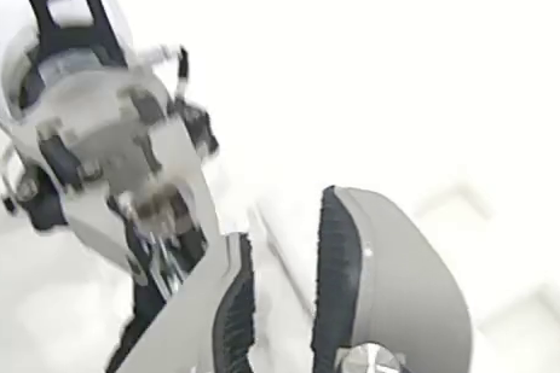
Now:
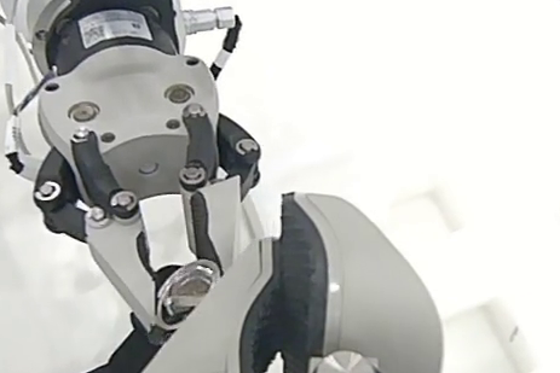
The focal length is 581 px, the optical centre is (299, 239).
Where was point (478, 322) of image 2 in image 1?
[536, 310]
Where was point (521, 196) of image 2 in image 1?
[555, 171]
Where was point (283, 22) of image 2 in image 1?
[289, 62]
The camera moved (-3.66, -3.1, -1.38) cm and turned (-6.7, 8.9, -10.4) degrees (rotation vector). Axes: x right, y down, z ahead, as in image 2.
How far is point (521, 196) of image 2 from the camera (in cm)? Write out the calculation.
Match in image 1: (555, 171)
Lens distortion: too large to triangulate
Depth ≈ 38.3 cm
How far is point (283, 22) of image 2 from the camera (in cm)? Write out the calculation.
Match in image 1: (289, 62)
Lens distortion: small
With the camera's turn undone = (289, 62) rotated by (6.7, -8.9, 10.4) degrees = (236, -25)
Disparity in x = 236 - 283 = -47 px
Pixels from centre = 236 - 299 = -63 px
Depth = (focal length × move right - pixels from centre × move ahead) / disparity = (581 × (-3.66) - (-63) × (-1.38)) / (-47) = (-2126.46 - 86.94) / (-47) = -2213.4 / (-47) = 47.1 cm
